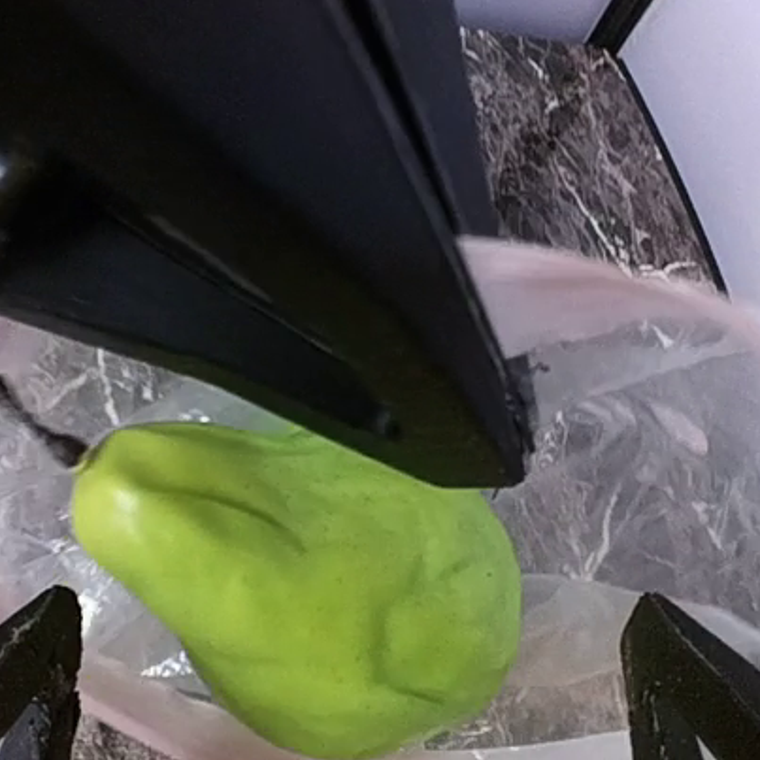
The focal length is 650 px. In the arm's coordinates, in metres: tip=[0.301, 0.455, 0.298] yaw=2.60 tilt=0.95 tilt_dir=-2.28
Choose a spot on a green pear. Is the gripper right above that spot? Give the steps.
Green pear: pixel (338, 593)
Spot straight below the gripper: (354, 638)
Offset right in the image ≈ -0.003 m
Offset up in the image ≈ 0.007 m
Image right, in the arm's axes = (cos(yaw), sin(yaw)) = (cos(2.60), sin(2.60)) = (-0.857, 0.516)
Image up, in the arm's axes = (-sin(yaw), cos(yaw)) = (-0.516, -0.857)
Move = offset right × image right + offset up × image up = -0.003 × (-0.857, 0.516) + 0.007 × (-0.516, -0.857) = (-0.001, -0.008) m
Target = tip + move = (0.301, 0.455) + (-0.001, -0.008) = (0.300, 0.447) m
Distance to move = √((-0.001)² + (-0.008)²) = 0.008 m
Lined up (within 0.02 m)? 0.008 < 0.02, so yes
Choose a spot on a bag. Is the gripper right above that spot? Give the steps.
Bag: pixel (702, 474)
Spot straight below the gripper: (354, 638)
Offset right in the image ≈ 0.339 m
Offset up in the image ≈ 0.096 m
Image right, in the arm's axes = (cos(yaw), sin(yaw)) = (cos(2.60), sin(2.60)) = (-0.857, 0.516)
Image up, in the arm's axes = (-sin(yaw), cos(yaw)) = (-0.516, -0.857)
Move = offset right × image right + offset up × image up = 0.339 × (-0.857, 0.516) + 0.096 × (-0.516, -0.857) = (-0.340, 0.093) m
Target = tip + move = (0.301, 0.455) + (-0.340, 0.093) = (-0.039, 0.548) m
Distance to move = √((-0.340)² + 0.093²) = 0.352 m
Lined up (within 0.02 m)? 0.352 ≥ 0.02, so no
